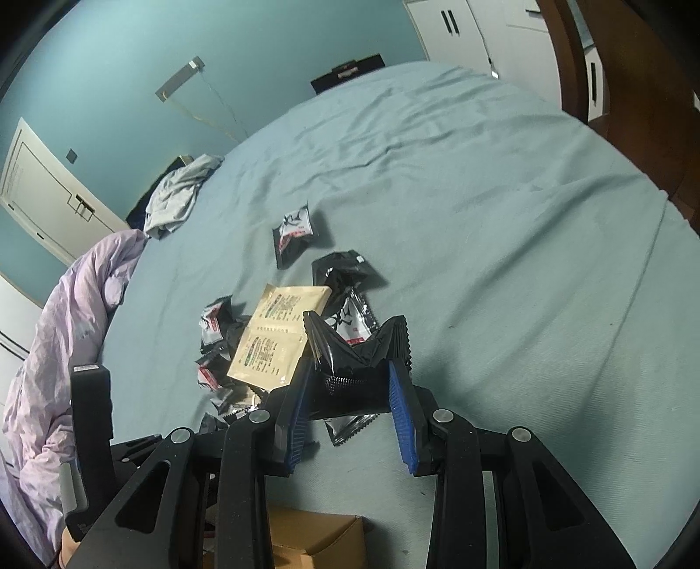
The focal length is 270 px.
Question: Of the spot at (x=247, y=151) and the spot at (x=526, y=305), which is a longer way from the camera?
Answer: spot at (x=247, y=151)

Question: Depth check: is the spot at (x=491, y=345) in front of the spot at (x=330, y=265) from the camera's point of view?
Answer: yes

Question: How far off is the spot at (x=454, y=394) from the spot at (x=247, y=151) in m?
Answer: 0.715

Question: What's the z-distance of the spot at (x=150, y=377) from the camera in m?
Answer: 0.322

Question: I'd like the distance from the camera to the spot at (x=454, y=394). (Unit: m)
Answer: 0.166

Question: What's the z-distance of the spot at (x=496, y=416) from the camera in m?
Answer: 0.146

